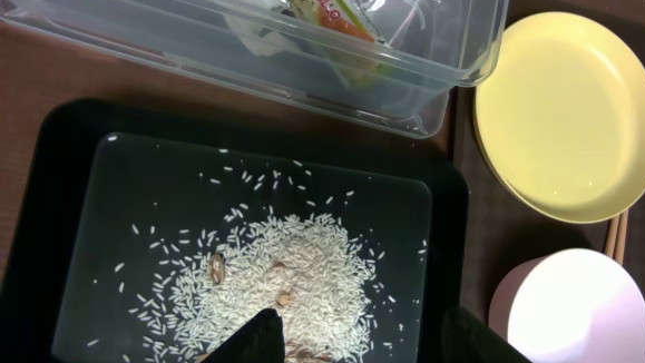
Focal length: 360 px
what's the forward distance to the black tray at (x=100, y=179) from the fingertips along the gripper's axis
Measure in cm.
Around 15.4 cm forward.
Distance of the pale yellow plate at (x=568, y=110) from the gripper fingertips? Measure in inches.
Something like 12.7 in.
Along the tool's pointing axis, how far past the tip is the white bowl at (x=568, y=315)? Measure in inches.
Around 6.2 in forward.
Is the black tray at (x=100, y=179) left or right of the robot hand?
left
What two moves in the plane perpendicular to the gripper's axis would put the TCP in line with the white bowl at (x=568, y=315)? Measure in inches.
It's 6.9 in right and 5.8 in down.
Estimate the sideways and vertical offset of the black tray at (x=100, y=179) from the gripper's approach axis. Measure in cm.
Move 17.5 cm left and 2.3 cm down.
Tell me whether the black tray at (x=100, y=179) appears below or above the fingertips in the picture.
In the picture, the black tray at (x=100, y=179) is above the fingertips.
